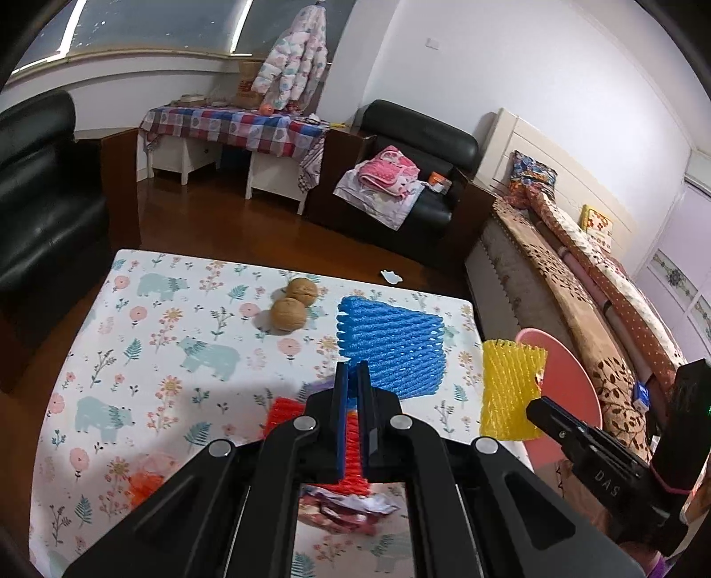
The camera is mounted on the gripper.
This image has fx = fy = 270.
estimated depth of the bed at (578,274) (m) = 0.84
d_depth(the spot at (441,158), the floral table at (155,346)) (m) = 1.33
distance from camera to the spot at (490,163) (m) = 1.55
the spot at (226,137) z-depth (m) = 1.22
